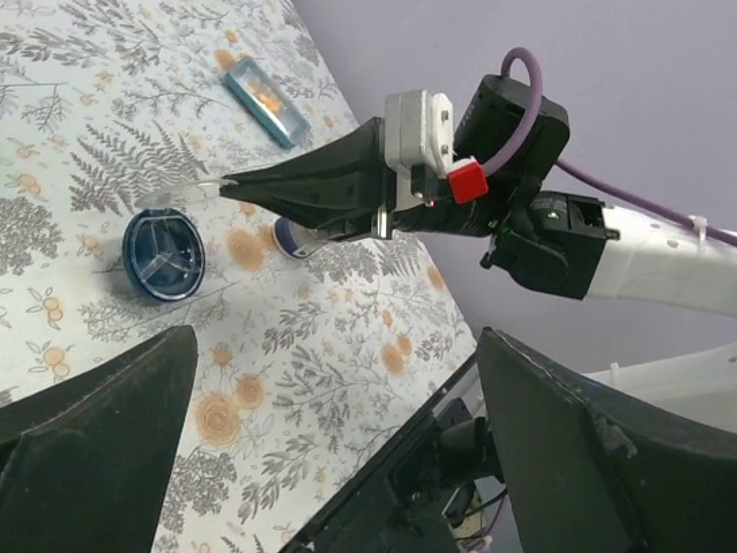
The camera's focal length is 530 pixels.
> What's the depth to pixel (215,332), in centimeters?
43.4 centimeters
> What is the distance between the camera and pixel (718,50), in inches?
25.3 inches
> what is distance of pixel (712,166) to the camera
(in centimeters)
66.7 centimeters
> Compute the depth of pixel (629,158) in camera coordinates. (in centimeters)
70.7 centimeters
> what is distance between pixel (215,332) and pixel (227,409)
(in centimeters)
6.5 centimeters
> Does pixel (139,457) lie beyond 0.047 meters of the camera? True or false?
true
